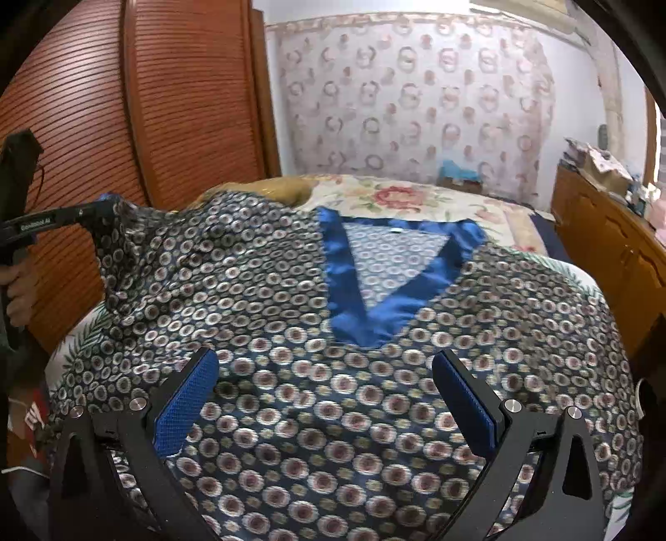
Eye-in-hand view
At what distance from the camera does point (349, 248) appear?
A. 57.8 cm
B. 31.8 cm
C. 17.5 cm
B
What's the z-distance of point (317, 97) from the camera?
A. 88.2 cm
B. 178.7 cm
B
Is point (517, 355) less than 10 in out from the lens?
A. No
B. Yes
B
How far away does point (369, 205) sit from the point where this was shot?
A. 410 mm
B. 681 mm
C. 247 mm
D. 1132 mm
D
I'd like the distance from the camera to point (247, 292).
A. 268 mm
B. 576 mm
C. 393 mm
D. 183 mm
A
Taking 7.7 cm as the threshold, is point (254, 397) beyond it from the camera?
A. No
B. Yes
B
